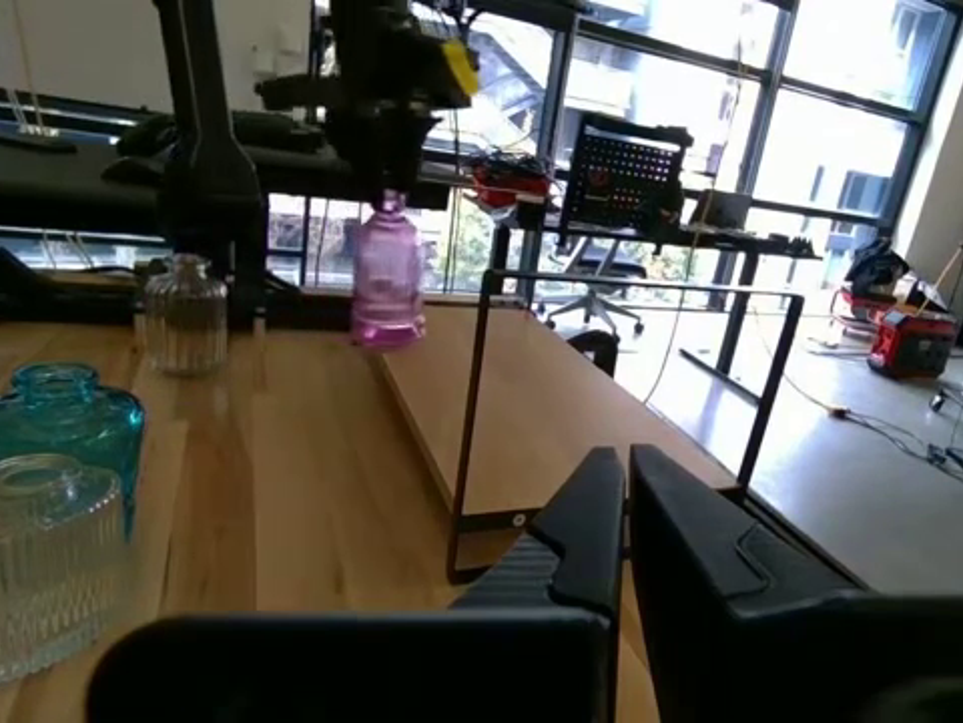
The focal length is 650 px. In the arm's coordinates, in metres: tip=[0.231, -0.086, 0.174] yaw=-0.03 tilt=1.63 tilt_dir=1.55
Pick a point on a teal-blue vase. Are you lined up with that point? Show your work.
Teal-blue vase: pixel (61, 414)
Going straight down, the gripper lands: below the image
Offset right in the image ≈ -0.235 m
Offset up in the image ≈ 0.187 m
Image right, in the arm's axes = (cos(yaw), sin(yaw)) = (cos(-0.03), sin(-0.03)) = (1.000, -0.030)
Image up, in the arm's axes = (-sin(yaw), cos(yaw)) = (0.030, 1.000)
Move = offset right × image right + offset up × image up = -0.235 × (1.000, -0.030) + 0.187 × (0.030, 1.000) = (-0.229, 0.194) m
New position = tip + move = (0.231, -0.086) + (-0.229, 0.194) = (0.002, 0.108) m
Distance to move = √((-0.229)² + 0.194²) = 0.300 m
Lined up (within 0.02 m)? 0.300 ≥ 0.02, so no
